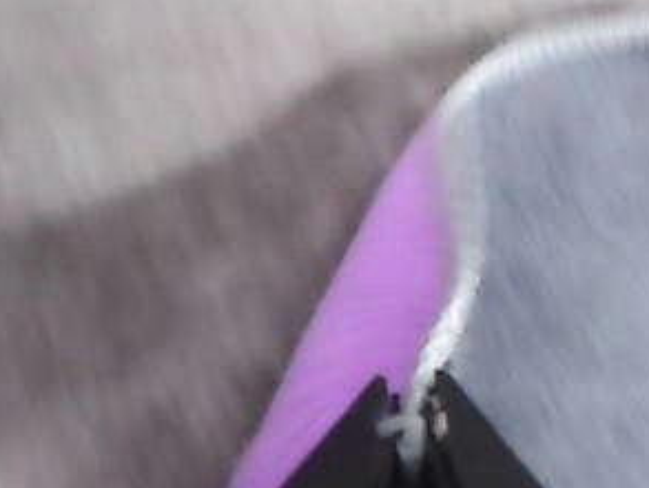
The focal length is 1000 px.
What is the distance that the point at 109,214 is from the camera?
5.76 inches

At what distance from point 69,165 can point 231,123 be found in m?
0.027

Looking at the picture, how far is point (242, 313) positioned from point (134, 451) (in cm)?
2.6

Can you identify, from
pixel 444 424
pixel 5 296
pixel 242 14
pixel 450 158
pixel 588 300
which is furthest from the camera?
pixel 588 300

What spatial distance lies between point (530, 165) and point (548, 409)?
5.0 centimetres

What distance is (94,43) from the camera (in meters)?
0.145

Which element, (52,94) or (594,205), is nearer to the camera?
(52,94)

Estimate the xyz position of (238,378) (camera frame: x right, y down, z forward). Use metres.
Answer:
(-0.013, 0.021, 0.160)

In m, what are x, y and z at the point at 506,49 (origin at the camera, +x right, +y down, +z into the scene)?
(0.037, -0.039, 0.200)

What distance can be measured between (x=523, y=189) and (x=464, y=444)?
0.107 meters

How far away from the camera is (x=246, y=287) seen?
16.1 cm

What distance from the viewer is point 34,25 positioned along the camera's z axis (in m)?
0.139

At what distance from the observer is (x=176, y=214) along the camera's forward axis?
0.153 m

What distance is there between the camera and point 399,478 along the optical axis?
10.7cm

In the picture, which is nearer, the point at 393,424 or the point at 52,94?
the point at 393,424

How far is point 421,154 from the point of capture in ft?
0.599

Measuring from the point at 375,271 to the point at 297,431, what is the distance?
29 mm

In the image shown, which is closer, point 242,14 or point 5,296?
point 5,296

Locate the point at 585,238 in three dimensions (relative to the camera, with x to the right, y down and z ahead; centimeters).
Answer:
(5.7, -0.1, 21.5)

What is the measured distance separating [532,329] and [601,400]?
0.091 ft

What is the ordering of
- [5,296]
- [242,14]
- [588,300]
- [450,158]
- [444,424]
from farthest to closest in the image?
[588,300], [450,158], [242,14], [5,296], [444,424]

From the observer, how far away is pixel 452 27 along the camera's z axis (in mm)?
191

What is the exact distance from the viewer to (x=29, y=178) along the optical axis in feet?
0.456
